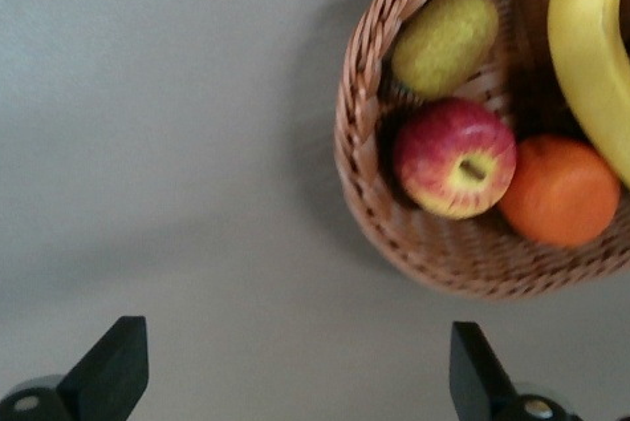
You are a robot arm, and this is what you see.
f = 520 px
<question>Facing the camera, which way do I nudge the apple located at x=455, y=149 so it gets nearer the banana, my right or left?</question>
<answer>Left</answer>
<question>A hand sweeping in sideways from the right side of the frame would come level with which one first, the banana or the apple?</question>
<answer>The banana</answer>
